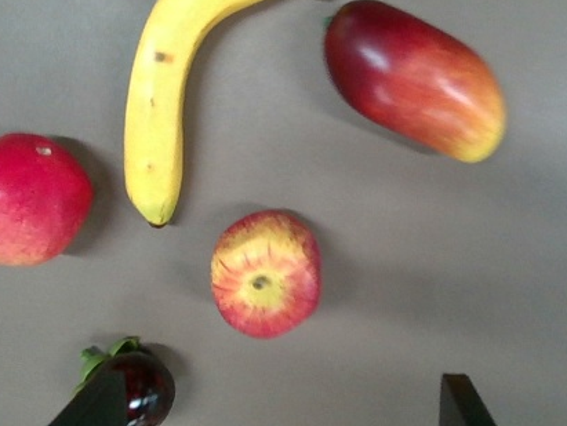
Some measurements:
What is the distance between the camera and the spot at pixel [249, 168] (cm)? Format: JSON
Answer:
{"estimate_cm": 36.0}
